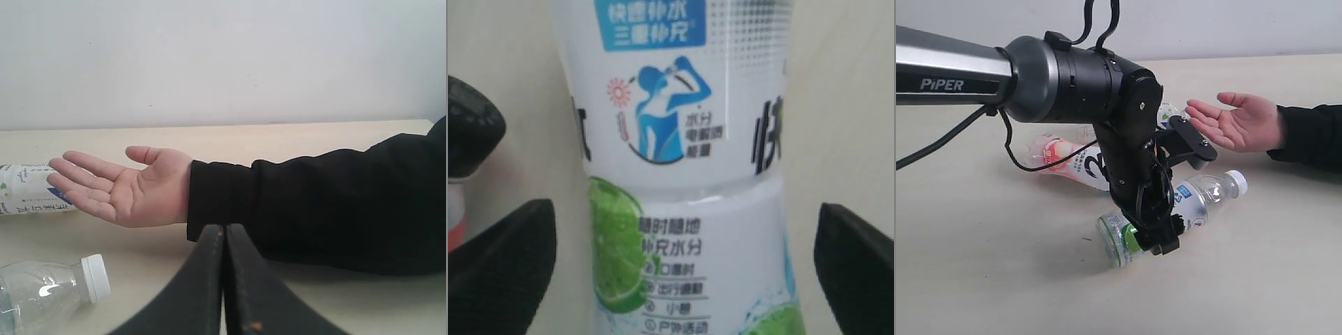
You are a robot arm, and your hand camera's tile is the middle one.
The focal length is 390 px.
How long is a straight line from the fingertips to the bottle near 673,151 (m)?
approximately 0.040 metres
